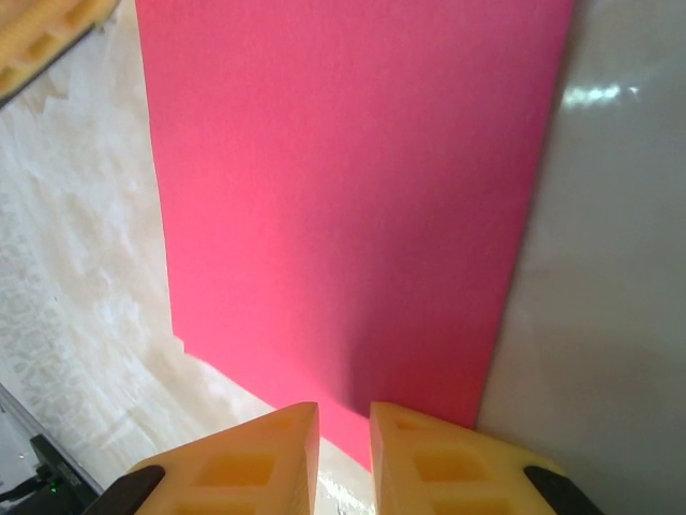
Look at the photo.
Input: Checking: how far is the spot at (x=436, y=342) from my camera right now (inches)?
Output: 3.0
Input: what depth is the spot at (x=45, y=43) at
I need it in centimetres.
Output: 9.2
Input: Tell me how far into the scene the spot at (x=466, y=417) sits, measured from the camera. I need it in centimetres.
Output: 7.6
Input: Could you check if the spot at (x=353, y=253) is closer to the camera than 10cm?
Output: yes
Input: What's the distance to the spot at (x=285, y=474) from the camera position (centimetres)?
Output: 6.2
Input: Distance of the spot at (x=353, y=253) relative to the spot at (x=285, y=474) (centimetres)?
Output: 3.9
